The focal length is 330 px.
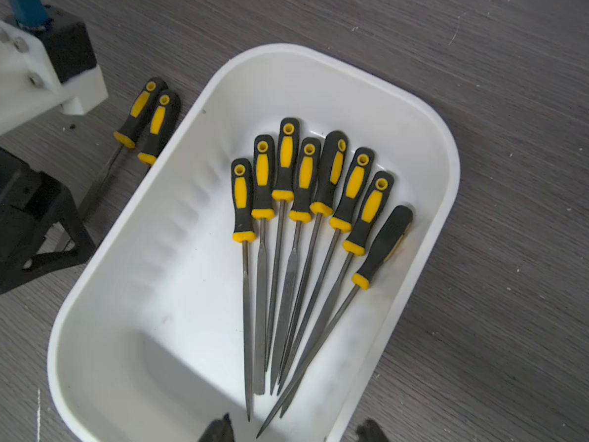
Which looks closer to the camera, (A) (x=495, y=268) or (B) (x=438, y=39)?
(A) (x=495, y=268)

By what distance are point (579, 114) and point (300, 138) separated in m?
0.21

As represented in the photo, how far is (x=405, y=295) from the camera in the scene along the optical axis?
0.17 metres

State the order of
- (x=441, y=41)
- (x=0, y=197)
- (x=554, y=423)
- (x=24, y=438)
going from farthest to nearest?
(x=441, y=41) > (x=24, y=438) > (x=554, y=423) > (x=0, y=197)

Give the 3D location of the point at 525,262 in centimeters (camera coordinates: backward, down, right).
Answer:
(-23.0, 2.8, 16.2)

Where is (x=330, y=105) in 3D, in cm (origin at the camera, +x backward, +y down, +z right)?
(-24.0, -7.5, 2.5)

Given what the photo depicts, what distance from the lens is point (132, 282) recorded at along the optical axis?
0.22 meters

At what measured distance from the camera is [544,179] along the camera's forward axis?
0.806 ft

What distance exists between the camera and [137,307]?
0.758 ft

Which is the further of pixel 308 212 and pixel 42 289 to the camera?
pixel 42 289

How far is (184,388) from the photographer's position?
0.23m

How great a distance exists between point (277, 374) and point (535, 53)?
0.31 m

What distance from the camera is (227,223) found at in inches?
10.10

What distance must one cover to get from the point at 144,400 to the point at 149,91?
22.5cm

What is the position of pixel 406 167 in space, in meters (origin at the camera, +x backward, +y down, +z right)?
(-0.233, -0.034, 0.078)

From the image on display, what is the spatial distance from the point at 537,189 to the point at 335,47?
0.19 m

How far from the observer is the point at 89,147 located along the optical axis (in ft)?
0.98

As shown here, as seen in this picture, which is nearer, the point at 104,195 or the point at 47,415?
the point at 47,415

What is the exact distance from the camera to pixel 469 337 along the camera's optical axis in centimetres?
22.0

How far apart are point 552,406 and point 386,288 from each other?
12.5cm

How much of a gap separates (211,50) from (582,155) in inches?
12.30

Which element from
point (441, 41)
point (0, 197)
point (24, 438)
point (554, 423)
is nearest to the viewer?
point (0, 197)

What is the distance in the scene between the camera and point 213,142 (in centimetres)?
23.7
